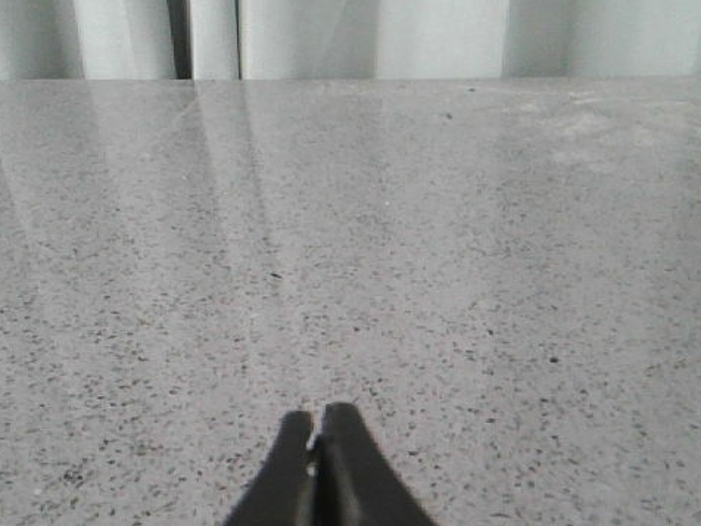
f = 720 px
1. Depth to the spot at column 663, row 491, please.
The camera is separated from the spot at column 663, row 491 by 213 millimeters.
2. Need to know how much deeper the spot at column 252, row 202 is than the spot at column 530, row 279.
The spot at column 252, row 202 is farther from the camera than the spot at column 530, row 279 by 81 millimeters.
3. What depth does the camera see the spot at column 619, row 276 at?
The image puts the spot at column 619, row 276 at a depth of 323 millimeters.
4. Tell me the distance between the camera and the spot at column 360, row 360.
Along the camera's viewing axis, the spot at column 360, row 360 is 269 millimeters out.
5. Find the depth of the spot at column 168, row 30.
From the lens, the spot at column 168, row 30 is about 649 millimeters away.
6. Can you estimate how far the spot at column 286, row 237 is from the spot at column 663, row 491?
Between the spot at column 663, row 491 and the spot at column 286, row 237, the distance is 208 millimeters.
